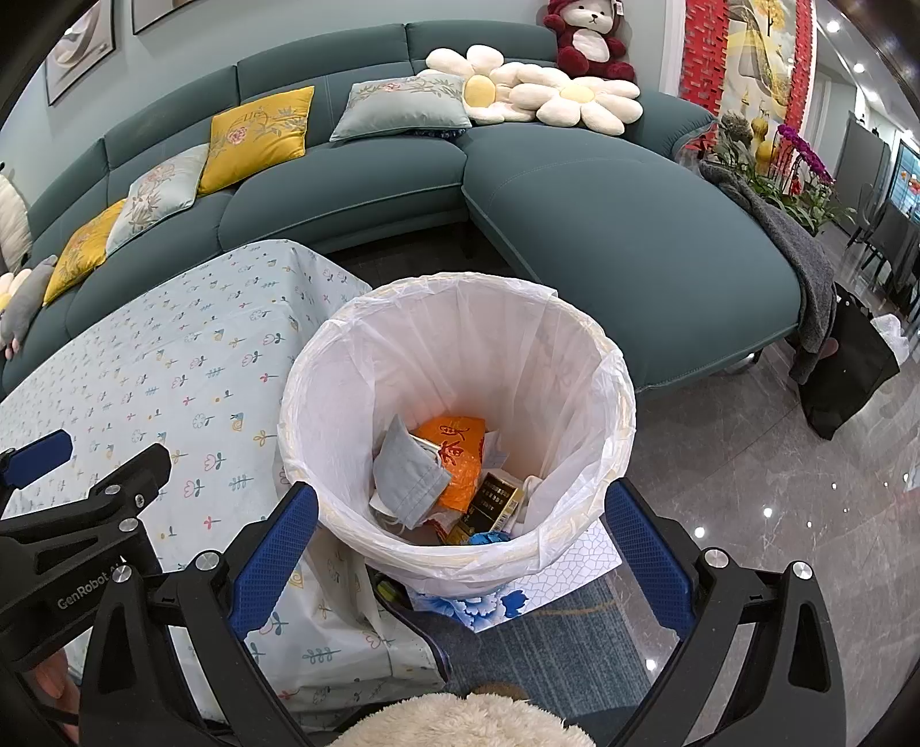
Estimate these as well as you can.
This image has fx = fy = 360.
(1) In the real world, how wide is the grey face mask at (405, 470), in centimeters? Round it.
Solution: 7cm
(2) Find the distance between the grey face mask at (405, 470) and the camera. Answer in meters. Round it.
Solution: That's 0.32m.
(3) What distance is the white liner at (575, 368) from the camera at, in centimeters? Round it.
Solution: It's roughly 29cm from the lens.
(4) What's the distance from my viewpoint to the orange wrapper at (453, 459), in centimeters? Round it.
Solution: I'd say 36cm.
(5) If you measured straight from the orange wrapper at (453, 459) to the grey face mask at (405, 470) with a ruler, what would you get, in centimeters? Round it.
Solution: About 6cm, straight-line.
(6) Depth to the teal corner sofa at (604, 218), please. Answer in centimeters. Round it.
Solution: That's 51cm.
